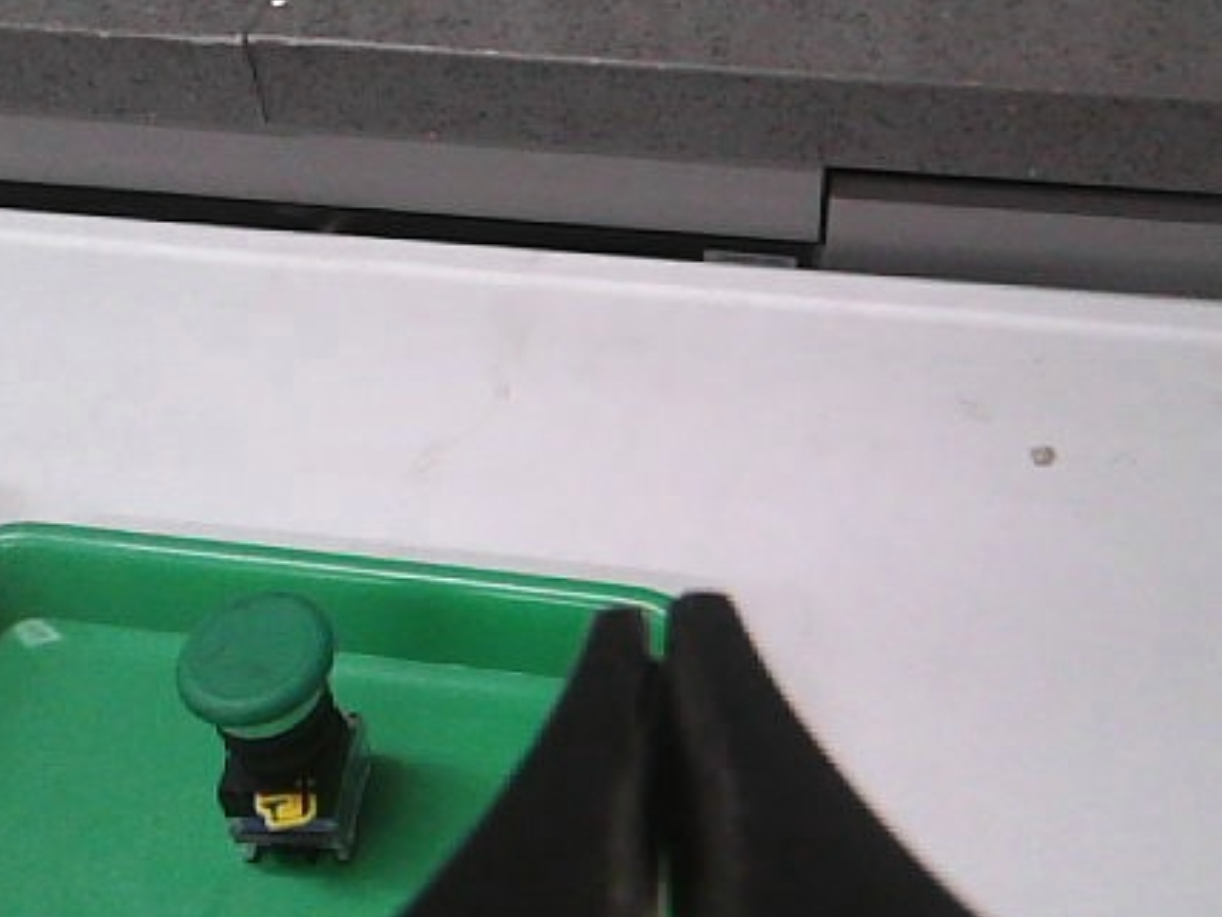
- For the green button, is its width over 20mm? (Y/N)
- Y
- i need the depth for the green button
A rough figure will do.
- around 347mm
